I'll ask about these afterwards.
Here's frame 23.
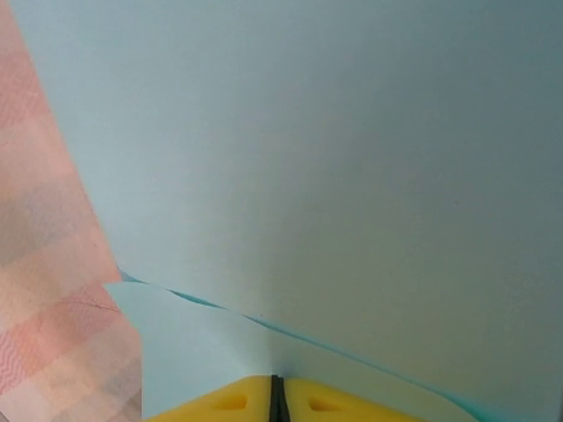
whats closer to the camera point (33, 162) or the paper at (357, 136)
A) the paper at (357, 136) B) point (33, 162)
A
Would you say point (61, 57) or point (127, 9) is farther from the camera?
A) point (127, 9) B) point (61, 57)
B
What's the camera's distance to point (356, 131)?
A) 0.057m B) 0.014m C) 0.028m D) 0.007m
A
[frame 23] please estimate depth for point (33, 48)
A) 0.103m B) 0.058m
A
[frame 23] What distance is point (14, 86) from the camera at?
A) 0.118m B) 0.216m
A
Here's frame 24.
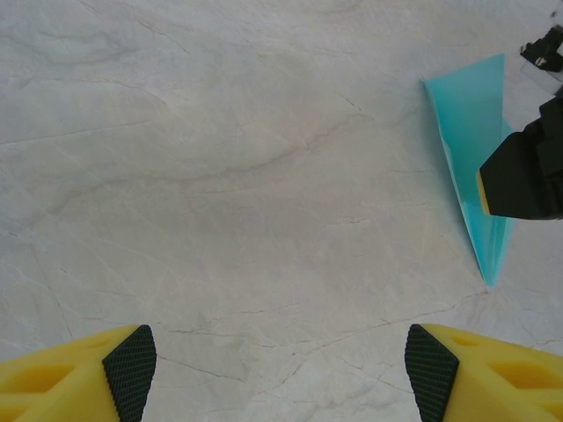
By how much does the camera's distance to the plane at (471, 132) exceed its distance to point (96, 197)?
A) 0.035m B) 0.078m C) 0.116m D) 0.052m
B
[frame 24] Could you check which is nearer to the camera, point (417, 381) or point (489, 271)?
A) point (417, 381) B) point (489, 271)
A
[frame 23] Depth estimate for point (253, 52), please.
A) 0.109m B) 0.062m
B
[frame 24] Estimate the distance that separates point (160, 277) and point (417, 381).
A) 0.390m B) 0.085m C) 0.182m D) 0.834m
C
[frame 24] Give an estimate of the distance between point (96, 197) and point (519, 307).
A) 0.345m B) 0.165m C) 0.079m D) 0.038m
A
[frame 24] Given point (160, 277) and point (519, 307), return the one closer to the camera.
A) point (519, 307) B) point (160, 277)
B
